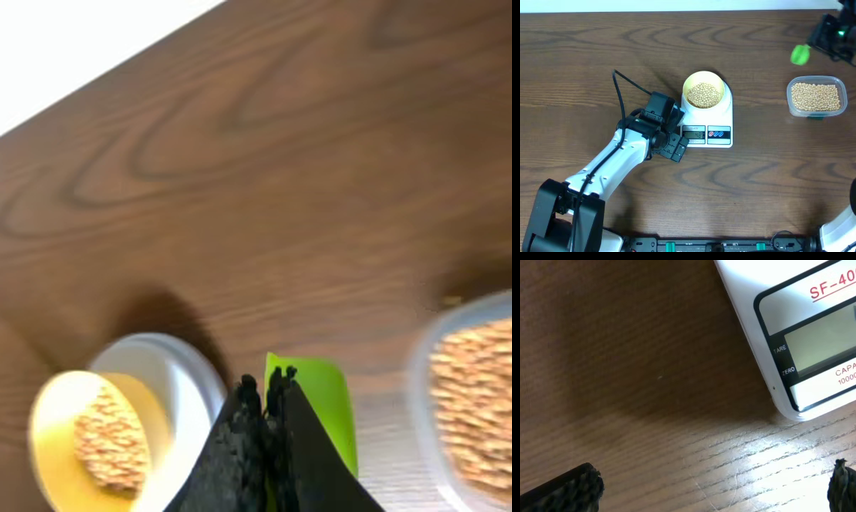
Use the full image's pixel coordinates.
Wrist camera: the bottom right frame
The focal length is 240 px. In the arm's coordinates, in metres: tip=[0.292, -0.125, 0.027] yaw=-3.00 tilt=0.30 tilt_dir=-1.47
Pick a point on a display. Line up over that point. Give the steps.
Display: pixel (851, 327)
Where the gripper would land: (713, 445)
Error right in the image ≈ 0.058 m
Error up in the image ≈ 0.061 m
Image right, in the arm's axes = (cos(yaw), sin(yaw)) = (cos(-3.00), sin(-3.00)) = (-0.990, -0.141)
Image up, in the arm's axes = (-sin(yaw), cos(yaw)) = (0.141, -0.990)
Move = error right × image right + error up × image up = 0.058 × (-0.990, -0.141) + 0.061 × (0.141, -0.990) = (-0.049, -0.069) m
Goal = tip + move = (0.292, -0.125) + (-0.049, -0.069) = (0.243, -0.194) m
Length of the move = √((-0.049)² + (-0.069)²) = 0.085 m
Lined up to begin with (within 0.02 m)? 0.085 ≥ 0.02, so no
